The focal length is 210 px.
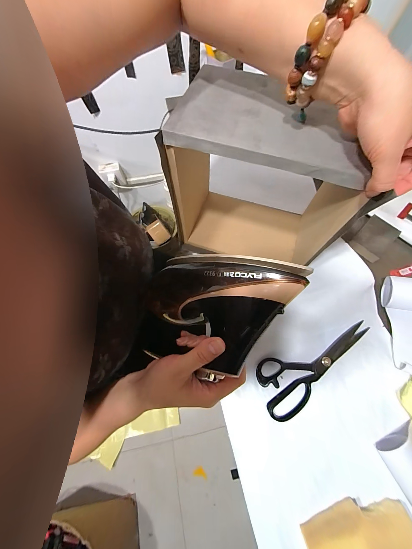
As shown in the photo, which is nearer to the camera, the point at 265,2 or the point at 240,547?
the point at 265,2

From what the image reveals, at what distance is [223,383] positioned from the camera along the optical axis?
23.4 centimetres

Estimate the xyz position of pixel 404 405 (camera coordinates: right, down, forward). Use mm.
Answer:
(339, 223, 357)

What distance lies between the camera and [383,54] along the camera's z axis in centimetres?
16.7

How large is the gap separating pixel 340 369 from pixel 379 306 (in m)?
0.158

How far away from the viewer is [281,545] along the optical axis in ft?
1.015

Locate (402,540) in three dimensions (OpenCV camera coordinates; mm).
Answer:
(268, 364, 287)

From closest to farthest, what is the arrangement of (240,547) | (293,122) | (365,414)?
1. (293,122)
2. (365,414)
3. (240,547)

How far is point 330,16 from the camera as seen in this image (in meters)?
0.171

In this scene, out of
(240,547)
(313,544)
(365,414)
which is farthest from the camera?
(240,547)

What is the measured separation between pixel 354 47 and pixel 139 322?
1.274ft

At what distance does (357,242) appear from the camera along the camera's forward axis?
47.1 cm

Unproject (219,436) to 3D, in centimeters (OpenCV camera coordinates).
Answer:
(6.6, 77.9, 101.2)

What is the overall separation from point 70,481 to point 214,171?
133.9 centimetres

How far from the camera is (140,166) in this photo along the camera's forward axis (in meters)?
0.959

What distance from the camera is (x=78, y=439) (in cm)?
27.9

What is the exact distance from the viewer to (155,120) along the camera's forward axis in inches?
30.66

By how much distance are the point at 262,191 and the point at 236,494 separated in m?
1.167

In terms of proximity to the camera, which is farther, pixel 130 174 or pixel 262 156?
pixel 130 174

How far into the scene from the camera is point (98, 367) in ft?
0.868

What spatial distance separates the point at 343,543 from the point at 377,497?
8.1 cm

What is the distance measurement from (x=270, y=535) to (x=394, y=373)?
1.082 ft

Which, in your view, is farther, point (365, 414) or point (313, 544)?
point (365, 414)
